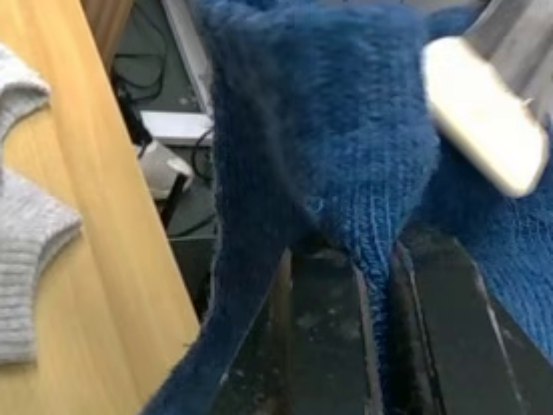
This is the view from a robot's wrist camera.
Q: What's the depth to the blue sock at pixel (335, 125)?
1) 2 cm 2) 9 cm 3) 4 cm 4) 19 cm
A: 2
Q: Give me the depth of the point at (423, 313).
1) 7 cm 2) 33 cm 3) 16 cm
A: 1
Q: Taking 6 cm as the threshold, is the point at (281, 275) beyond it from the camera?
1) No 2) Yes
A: 2
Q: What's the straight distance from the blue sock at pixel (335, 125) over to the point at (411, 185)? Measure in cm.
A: 1 cm
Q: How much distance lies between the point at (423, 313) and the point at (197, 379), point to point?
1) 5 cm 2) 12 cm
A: 1
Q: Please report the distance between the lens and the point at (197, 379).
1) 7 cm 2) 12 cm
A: 2
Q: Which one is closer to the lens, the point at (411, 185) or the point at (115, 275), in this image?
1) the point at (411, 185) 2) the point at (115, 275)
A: 1
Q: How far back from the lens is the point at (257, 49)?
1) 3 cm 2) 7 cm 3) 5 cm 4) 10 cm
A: 4
